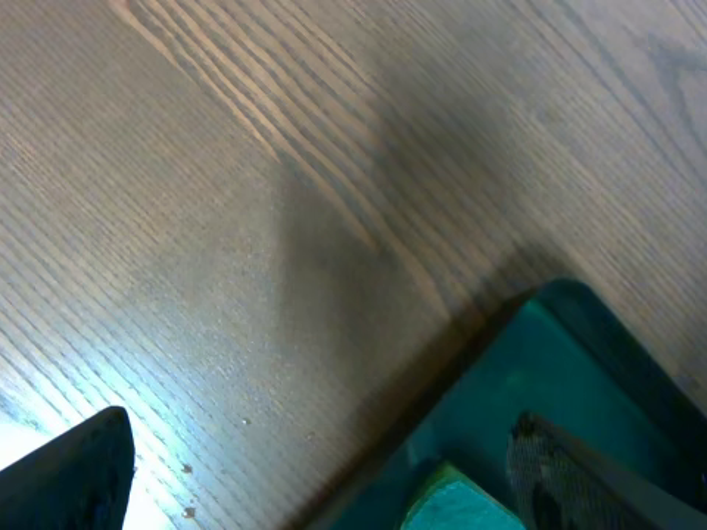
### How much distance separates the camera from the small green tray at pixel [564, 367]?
approx. 28.6 cm

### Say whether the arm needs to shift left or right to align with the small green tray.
right

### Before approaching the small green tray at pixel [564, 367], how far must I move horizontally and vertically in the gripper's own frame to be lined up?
right: 14.6 cm; down: 10.8 cm

